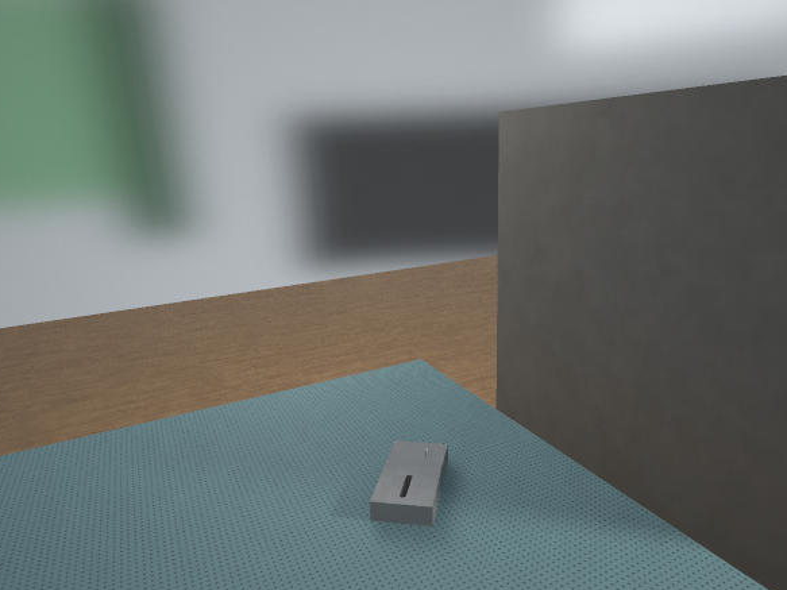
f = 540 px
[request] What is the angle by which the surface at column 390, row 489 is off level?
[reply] 0 deg.
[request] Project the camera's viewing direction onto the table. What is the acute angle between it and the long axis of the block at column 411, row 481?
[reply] 13 deg.
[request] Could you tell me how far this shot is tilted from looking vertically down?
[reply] 75 deg.
